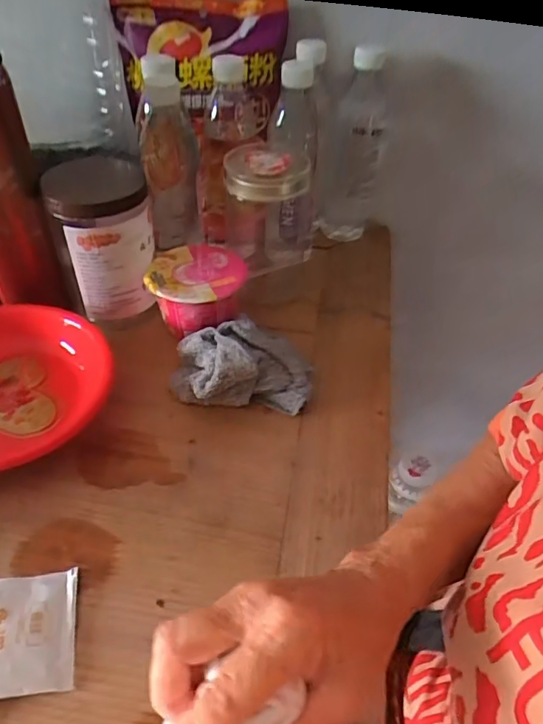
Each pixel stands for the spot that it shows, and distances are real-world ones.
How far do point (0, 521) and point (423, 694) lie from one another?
32.7cm

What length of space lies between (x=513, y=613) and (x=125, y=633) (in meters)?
0.25

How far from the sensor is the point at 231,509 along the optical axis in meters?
0.43

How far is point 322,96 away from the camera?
0.59 m

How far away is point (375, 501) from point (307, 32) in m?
0.51

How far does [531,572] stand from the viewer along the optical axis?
261 mm

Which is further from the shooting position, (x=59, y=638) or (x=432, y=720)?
(x=59, y=638)

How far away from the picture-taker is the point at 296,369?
0.52m

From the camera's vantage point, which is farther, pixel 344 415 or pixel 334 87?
pixel 334 87

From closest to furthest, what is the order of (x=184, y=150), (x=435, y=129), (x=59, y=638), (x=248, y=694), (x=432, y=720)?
(x=248, y=694) < (x=432, y=720) < (x=59, y=638) < (x=184, y=150) < (x=435, y=129)

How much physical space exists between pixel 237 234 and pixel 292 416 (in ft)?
0.99

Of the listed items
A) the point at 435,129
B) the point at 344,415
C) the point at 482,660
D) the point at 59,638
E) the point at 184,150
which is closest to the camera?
the point at 482,660

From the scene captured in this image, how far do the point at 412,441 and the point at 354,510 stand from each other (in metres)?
0.64

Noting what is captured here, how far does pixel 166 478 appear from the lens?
45.5cm

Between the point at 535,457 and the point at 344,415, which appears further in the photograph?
the point at 344,415

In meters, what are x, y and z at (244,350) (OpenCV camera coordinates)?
(-0.025, -0.011, 0.506)

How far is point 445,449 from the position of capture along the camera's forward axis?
1069 millimetres

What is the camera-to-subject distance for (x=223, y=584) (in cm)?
39.5

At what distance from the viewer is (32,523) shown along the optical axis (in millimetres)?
421

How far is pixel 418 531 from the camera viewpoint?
31.0 cm

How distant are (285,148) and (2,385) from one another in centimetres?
36.4

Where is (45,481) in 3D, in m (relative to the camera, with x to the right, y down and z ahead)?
(-0.185, 0.098, 0.444)

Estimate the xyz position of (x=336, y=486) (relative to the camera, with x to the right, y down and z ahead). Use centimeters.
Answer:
(5.4, 10.4, 45.5)
